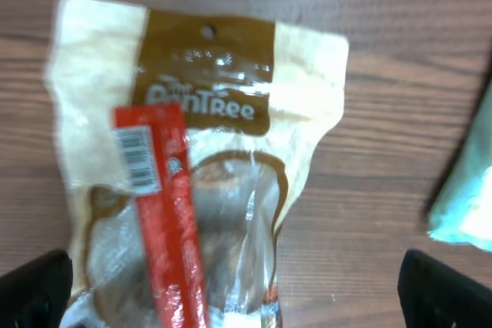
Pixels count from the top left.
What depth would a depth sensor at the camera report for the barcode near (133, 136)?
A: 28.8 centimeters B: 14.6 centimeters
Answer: B: 14.6 centimeters
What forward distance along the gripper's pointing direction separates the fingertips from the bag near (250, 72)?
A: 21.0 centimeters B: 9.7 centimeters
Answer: B: 9.7 centimeters
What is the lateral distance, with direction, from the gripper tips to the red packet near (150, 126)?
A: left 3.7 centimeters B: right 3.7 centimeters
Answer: A: left 3.7 centimeters
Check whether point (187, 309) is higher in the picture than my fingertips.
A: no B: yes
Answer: A: no
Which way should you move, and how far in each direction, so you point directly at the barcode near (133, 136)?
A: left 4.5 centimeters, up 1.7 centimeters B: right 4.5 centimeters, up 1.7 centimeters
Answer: A: left 4.5 centimeters, up 1.7 centimeters
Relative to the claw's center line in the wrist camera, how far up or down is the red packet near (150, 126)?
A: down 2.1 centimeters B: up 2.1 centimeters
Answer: B: up 2.1 centimeters
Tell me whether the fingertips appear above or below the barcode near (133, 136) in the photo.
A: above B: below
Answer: B: below
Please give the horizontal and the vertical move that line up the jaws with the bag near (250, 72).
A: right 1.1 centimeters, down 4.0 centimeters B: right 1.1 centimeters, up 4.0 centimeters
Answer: B: right 1.1 centimeters, up 4.0 centimeters
